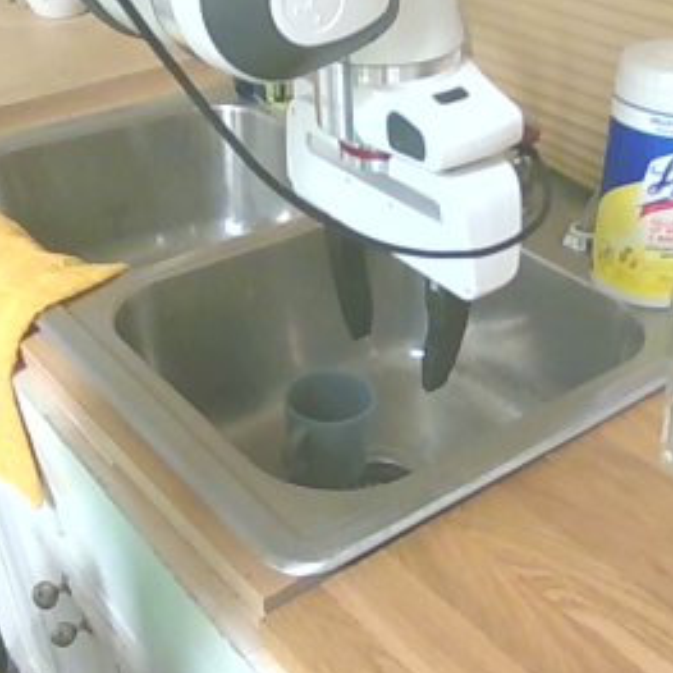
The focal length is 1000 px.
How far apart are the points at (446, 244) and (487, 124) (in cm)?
7.1
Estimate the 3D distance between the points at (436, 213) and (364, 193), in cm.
6.9
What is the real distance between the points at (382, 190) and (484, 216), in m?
0.08
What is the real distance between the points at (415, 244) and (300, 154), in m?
0.13
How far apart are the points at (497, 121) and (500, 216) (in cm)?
5.0
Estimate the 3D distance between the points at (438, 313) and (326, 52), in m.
0.19
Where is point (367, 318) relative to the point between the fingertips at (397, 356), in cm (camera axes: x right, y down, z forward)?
-2.2, -2.9, 2.1
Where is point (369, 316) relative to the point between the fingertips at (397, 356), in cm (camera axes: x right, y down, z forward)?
-2.0, -3.0, 2.1
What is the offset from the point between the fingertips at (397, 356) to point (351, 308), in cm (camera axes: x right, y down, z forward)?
-3.2, -3.5, 0.7
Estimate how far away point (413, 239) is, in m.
0.60
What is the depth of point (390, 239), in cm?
61.8
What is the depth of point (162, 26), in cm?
49.8
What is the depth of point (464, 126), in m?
0.53
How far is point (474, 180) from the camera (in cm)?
54.4
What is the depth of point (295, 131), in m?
0.66
